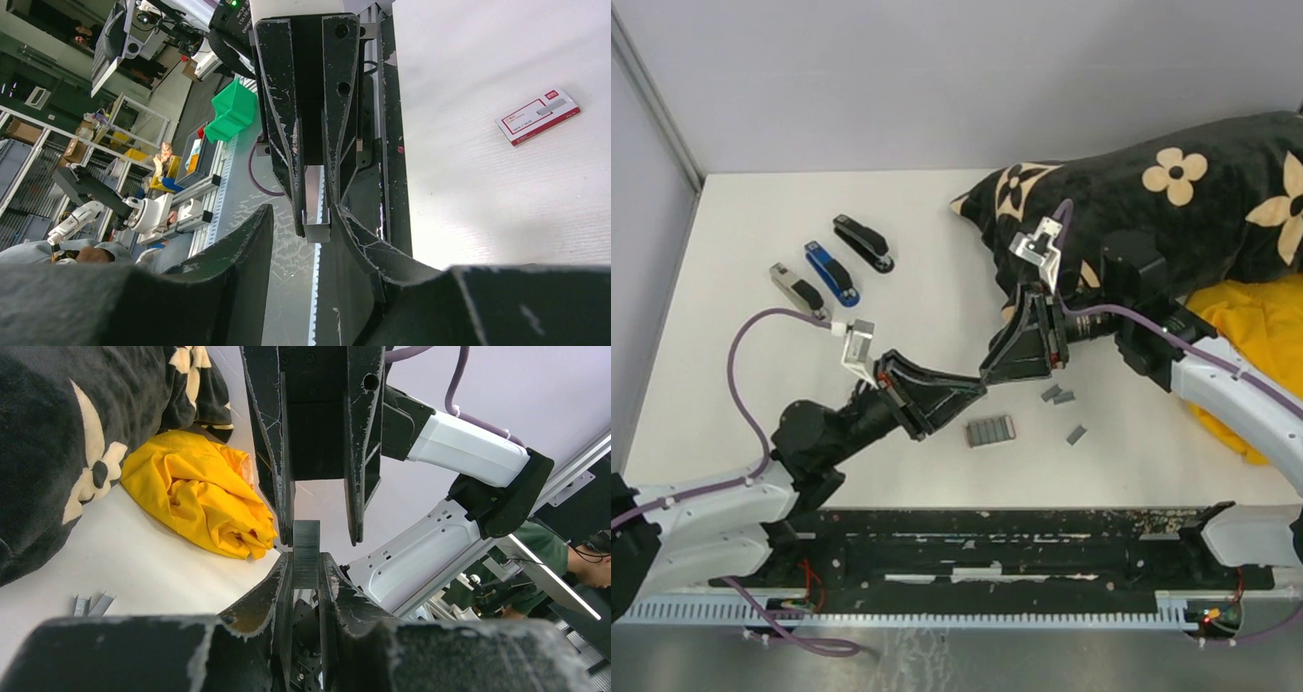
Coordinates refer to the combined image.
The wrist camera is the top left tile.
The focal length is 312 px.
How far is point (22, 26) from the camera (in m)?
3.90
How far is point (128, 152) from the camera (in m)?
3.85
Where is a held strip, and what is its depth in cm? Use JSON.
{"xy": [317, 234], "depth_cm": 15.9}
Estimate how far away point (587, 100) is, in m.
0.33
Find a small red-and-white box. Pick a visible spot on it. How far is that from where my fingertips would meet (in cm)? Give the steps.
Where the fingertips would meet: at (301, 208), depth ~ 15.0 cm
Small red-and-white box: at (537, 115), depth ~ 34.4 cm
Forward = object depth - fingertip depth = 34.4 - 15.0 = 19.4 cm
Right of the fingertips ~ 26.1 cm
Down from the fingertips ~ -8.2 cm
Distance = sqrt(forward**2 + right**2 + down**2) = sqrt(19.4**2 + 26.1**2 + (-8.2)**2) = 33.5 cm
